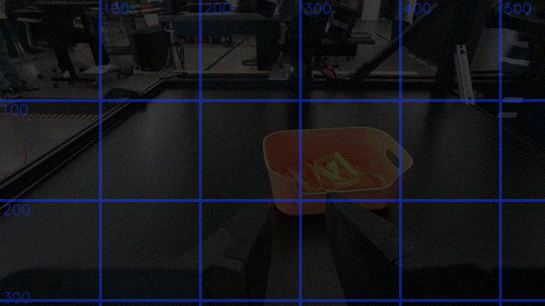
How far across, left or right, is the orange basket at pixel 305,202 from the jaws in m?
0.020 m to the right.
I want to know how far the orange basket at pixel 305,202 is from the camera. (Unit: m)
0.280 m.
